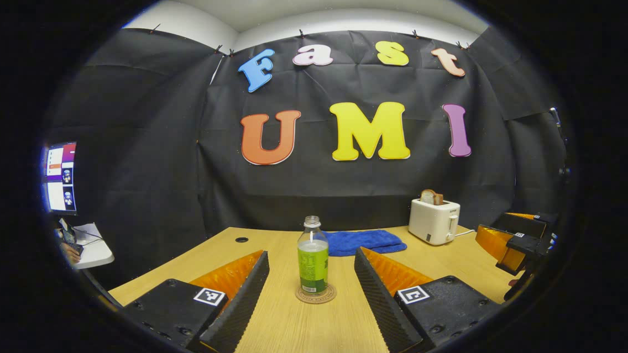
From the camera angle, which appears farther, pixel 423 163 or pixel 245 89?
pixel 245 89

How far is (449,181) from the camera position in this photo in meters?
0.652

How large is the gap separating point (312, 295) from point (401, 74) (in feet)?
3.576

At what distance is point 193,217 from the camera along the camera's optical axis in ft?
2.370

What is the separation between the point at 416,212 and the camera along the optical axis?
0.582 m

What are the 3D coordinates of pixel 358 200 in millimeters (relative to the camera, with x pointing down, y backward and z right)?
(108, -692, 180)

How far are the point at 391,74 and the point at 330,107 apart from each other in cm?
41.5

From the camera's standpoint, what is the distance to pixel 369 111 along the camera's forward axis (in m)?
0.716

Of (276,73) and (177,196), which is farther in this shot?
(276,73)

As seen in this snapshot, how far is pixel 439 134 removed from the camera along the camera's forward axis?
0.655m

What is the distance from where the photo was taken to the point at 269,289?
309mm

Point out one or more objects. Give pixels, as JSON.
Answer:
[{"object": "water bottle", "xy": [312, 253]}]

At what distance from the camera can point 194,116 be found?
2.583 ft

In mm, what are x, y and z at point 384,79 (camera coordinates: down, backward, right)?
(-561, -717, 359)

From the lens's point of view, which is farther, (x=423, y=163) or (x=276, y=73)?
(x=276, y=73)

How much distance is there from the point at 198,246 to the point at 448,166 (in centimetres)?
111.1

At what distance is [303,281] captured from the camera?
11.29 inches

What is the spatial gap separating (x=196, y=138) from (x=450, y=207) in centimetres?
120.5
